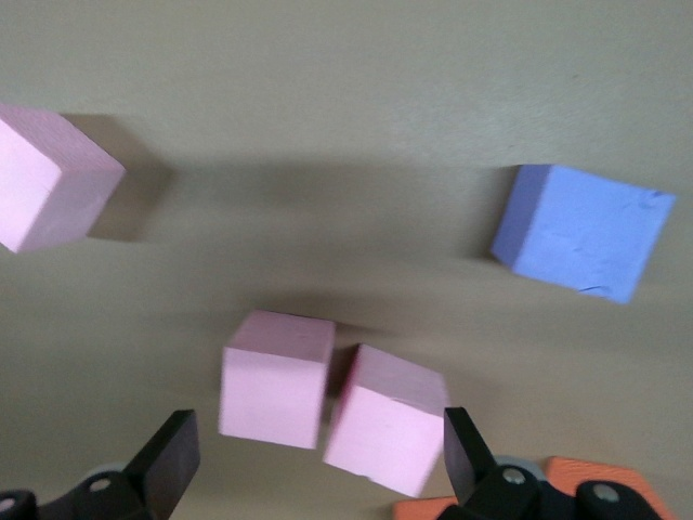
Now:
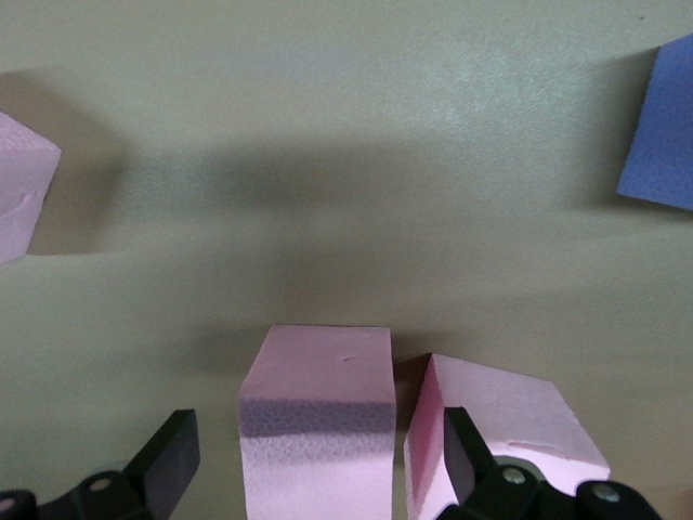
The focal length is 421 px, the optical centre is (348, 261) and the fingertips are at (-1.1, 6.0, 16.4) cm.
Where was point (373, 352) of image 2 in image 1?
[319, 334]
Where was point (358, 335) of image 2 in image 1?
[312, 323]
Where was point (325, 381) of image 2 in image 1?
[283, 346]
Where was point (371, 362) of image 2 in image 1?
[317, 340]
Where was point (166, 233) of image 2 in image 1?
[191, 232]
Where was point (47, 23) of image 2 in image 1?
[132, 86]
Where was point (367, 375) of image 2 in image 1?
[312, 346]
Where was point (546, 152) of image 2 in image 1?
[448, 217]
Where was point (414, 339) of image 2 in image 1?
[351, 333]
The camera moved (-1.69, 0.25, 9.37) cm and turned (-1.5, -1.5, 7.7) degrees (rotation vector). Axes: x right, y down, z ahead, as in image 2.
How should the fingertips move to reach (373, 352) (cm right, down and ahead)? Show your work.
Match in image 1: (319, 334)
Lens distortion: small
Without the rotation = (319, 334) rotated by (1.5, 1.5, -7.7) degrees = (339, 325)
Disparity in x = 339 − 373 = -34 px
Pixels from centre = 339 − 348 = -9 px
Depth = (focal length × move right − pixels from centre × move ahead) ÷ disparity = (421 × (-1.69) − (-9) × 9.37) ÷ (-34) = (-711.49 − (-84.33)) ÷ (-34) = -627.16 ÷ (-34) = 18.4 cm
Right of the camera = (x − centre x) × depth ÷ focal length = (373 − 348) × 18.4 ÷ 421 = 1.1 cm
Down from the camera = (y − centre y) × depth ÷ focal length = (352 − 261) × 18.4 ÷ 421 = 4.0 cm
Offset = (right, down, depth) − fingertips = (1.1, 4.0, 18.4) − (-1.1, 6.0, 16.4) = (2.2, -2.0, 2.0) cm
Between the fingers? no
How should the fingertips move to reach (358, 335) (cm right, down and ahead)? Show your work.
Match in image 1: (312, 323)
Lens distortion: small
Without the rotation = (312, 323) rotated by (1.5, 1.5, -7.7) degrees = (331, 315)
Disparity in x = 331 − 358 = -27 px
Pixels from centre = 331 − 348 = -17 px
Depth = (focal length × move right − pixels from centre × move ahead) ÷ disparity = (421 × (-1.69) − (-17) × 9.37) ÷ (-27) = (-711.49 − (-159.29)) ÷ (-27) = -552.2 ÷ (-27) = 20.5 cm
Right of the camera = (x − centre x) × depth ÷ focal length = (358 − 348) × 20.5 ÷ 421 = 0.5 cm
Down from the camera = (y − centre y) × depth ÷ focal length = (335 − 261) × 20.5 ÷ 421 = 3.6 cm
Offset = (right, down, depth) − fingertips = (0.5, 3.6, 20.5) − (-1.1, 6.0, 16.4) = (1.6, -2.4, 4.1) cm
Between the fingers? no
